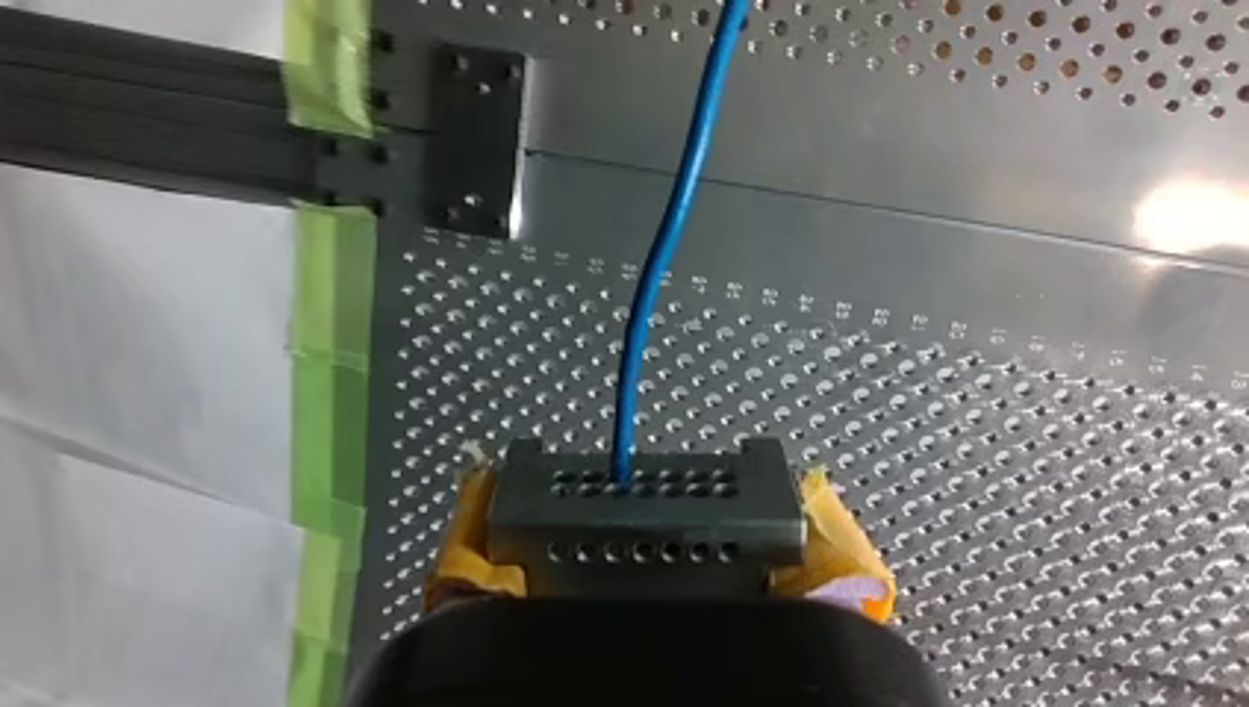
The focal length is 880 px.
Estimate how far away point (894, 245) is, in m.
0.47
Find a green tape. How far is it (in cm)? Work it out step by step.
Location: (313, 89)
Endpoints: (284, 69), (366, 69)
Size in the image = 366 - 284 = 82 px
True size ≈ 4.7 cm
Distance from the camera = focal length * true size / size in the image = 880 * 4.7 / 82 = 50.4 cm
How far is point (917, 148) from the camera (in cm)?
45.1
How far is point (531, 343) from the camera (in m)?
0.52
